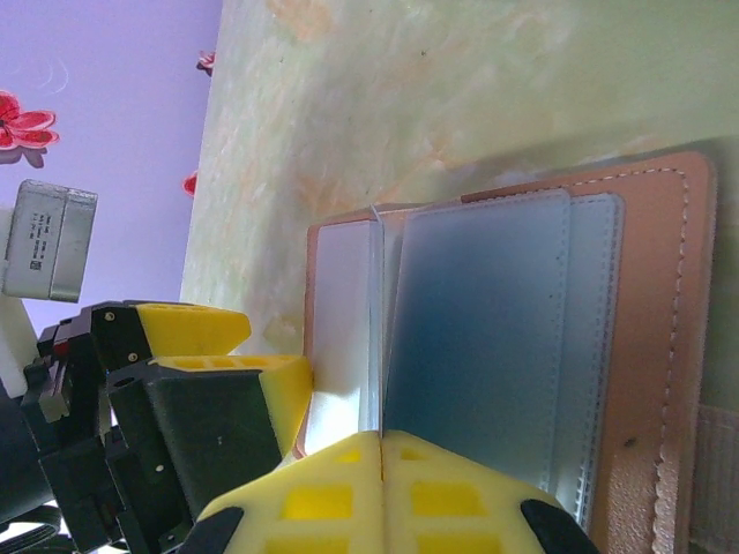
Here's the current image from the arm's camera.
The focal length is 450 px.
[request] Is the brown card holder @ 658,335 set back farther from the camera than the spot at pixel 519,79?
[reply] No
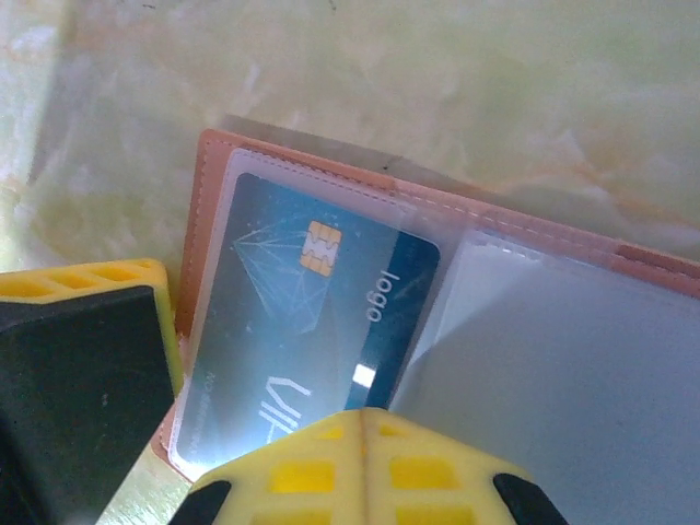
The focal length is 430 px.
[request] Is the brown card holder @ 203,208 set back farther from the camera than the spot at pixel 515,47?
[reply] Yes
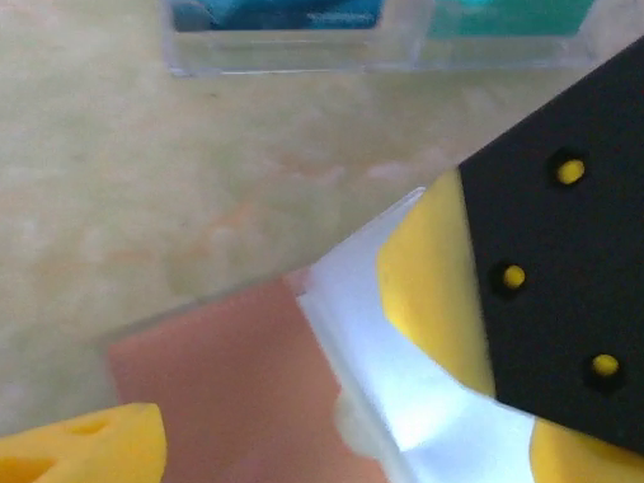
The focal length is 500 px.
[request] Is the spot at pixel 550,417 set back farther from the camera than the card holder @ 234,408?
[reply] No
